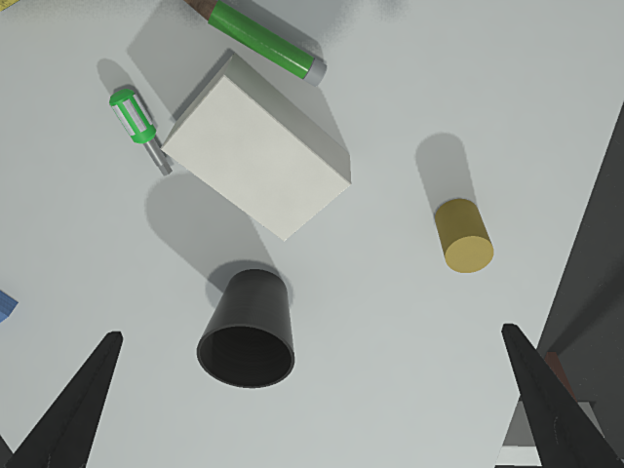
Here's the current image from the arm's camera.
Along where the gripper points, the separation between its tips and the cylinder is twenty-three centimetres.
The approach-axis offset between the TCP and the cup is twenty-four centimetres.
Along where the gripper points, the separation between its tips and the marker is twenty-six centimetres.
The box near [258, 150] appears at a camera distance of thirty-seven centimetres.
For alignment with the marker, the direction of travel is left.
To line the gripper up with the cup, it needs to move six centimetres to the left.
